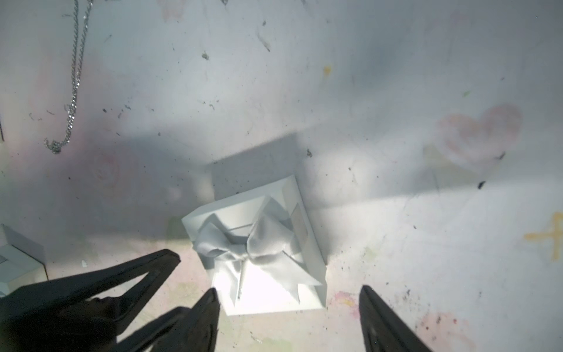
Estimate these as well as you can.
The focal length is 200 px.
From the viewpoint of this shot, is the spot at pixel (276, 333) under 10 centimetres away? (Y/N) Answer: N
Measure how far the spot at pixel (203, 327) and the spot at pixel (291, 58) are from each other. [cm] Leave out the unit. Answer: 13.7
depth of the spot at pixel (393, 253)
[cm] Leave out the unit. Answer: 13.6
